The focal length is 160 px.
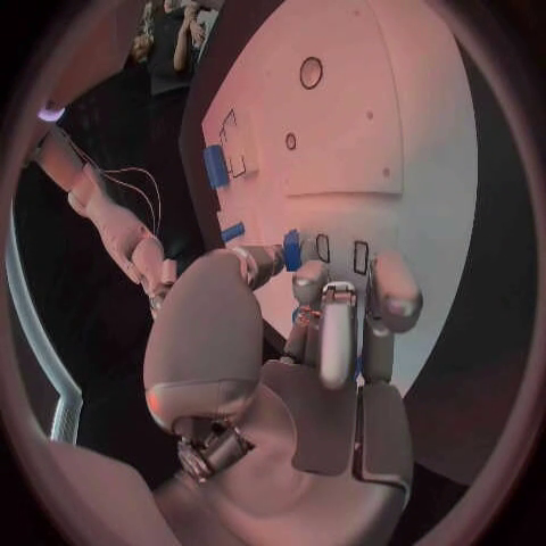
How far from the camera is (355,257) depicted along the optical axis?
120mm

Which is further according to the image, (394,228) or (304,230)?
(304,230)

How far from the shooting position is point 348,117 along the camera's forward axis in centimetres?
7.8

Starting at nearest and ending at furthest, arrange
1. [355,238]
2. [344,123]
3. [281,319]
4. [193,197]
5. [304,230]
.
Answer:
[344,123]
[355,238]
[304,230]
[281,319]
[193,197]

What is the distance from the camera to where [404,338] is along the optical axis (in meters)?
0.110

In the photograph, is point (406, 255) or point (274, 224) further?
point (274, 224)

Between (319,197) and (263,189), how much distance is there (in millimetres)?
87

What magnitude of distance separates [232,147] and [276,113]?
3.22 inches

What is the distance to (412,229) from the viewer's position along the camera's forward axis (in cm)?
7.8

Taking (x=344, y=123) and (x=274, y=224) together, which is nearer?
(x=344, y=123)

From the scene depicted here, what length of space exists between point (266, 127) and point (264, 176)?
0.160 feet

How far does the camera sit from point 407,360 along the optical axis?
0.111 metres

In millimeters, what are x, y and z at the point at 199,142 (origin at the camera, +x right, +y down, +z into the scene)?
(-190, -267, 313)

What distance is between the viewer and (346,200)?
0.363 feet

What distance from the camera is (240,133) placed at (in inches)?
6.12

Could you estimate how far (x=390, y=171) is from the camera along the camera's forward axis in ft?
0.243

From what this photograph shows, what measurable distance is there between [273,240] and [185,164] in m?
0.545

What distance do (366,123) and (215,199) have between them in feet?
1.175

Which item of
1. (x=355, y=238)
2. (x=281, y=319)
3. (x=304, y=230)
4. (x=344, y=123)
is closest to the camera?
(x=344, y=123)

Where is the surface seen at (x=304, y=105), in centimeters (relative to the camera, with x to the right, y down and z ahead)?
(2.4, -11.1, 9.7)

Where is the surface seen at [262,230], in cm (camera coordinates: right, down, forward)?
(-1.8, -5.2, 22.5)

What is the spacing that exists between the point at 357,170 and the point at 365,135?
0.020 m

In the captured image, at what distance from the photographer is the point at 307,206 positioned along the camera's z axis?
144 mm
